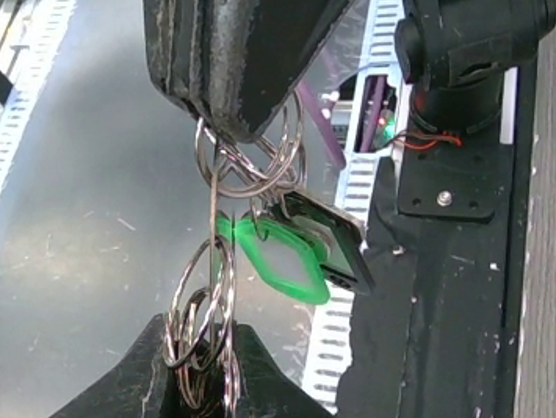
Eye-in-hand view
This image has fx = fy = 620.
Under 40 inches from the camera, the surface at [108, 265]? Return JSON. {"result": true}
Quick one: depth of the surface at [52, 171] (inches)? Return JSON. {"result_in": 23.1}
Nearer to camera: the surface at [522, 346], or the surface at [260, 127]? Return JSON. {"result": "surface at [260, 127]"}
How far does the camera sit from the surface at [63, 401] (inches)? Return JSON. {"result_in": 18.4}
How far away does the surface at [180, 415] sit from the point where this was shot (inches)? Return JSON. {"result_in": 4.2}
